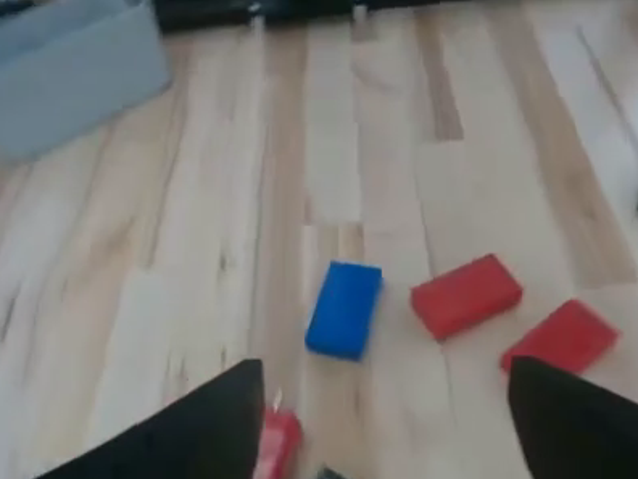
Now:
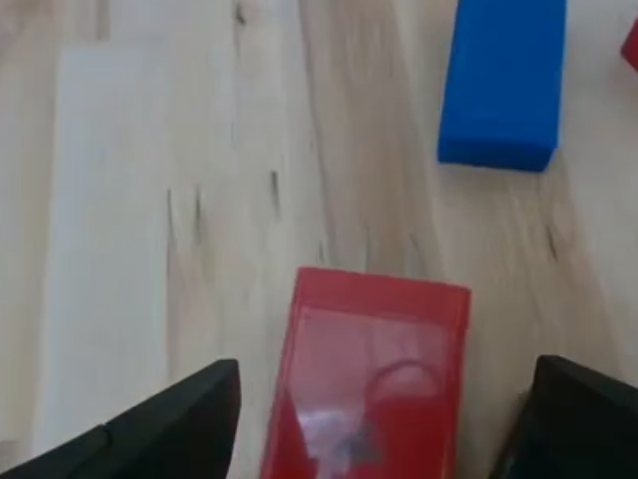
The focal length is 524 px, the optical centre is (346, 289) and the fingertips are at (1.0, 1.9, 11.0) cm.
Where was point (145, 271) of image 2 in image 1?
[149, 394]
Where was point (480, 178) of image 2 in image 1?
[329, 363]
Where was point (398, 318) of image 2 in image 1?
[272, 427]
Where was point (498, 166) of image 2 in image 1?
[339, 358]
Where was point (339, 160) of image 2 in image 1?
[259, 345]
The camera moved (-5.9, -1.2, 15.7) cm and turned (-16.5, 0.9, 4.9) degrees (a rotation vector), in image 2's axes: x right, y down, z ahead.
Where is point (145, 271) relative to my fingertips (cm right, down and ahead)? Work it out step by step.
Match in image 1: (149, 394)
Lens distortion: small, but the parallax is too slight for a reliable depth
Estimated depth ≈ 16.9 cm
Right of the camera = (x − centre x) × depth / focal length = (145 − 346) × 16.9 / 524 = -6.5 cm
Down from the camera = (y − centre y) × depth / focal length = (271 − 289) × 16.9 / 524 = -0.6 cm
From the fingertips = (right, down, depth) − fingertips = (-6.5, -0.6, 16.9) − (1.0, 1.9, 11.0) = (-7.5, -2.5, 5.9) cm
Between the fingers? no
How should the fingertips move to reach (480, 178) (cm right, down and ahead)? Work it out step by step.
Match in image 1: (329, 363)
Lens distortion: small
Without the rotation = (329, 363) rotated by (16.5, -0.9, -4.9) degrees = (321, 213)
Shift in x = 321 − 480 = -159 px
Pixels from centre = 321 − 346 = -25 px
Depth = (focal length × move right − pixels from centre × move ahead) / shift = (524 × (-5.9) − (-25) × 15.7) / (-159) = (-3091.6 − (-392.5)) / (-159) = -2699.1 / (-159) = 17.0 cm
Right of the camera = (x − centre x) × depth / focal length = (480 − 346) × 17.0 / 524 = 4.3 cm
Down from the camera = (y − centre y) × depth / focal length = (178 − 289) × 17.0 / 524 = -3.6 cm
From the fingertips = (right, down, depth) − fingertips = (4.3, -3.6, 17.0) − (1.0, 1.9, 11.0) = (3.3, -5.5, 6.0) cm
Between the fingers? no
